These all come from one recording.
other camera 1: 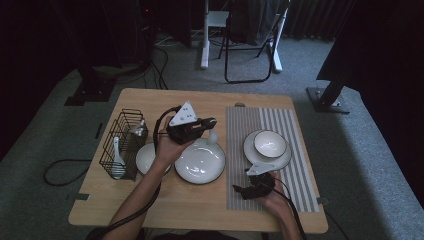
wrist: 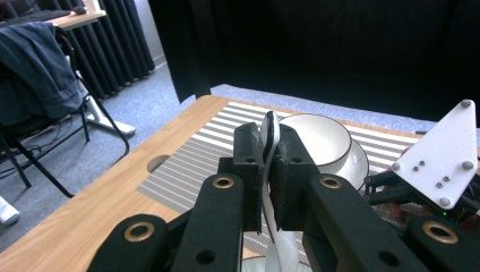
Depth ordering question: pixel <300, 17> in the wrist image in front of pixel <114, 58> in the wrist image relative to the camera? yes
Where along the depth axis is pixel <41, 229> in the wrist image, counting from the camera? The depth is 36.8 cm.
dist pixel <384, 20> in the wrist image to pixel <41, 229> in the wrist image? Around 126.0 cm, point to point.
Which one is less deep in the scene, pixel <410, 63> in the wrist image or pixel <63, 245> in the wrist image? I'd say pixel <63, 245> in the wrist image.
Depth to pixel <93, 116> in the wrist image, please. About 177.0 cm from the camera.
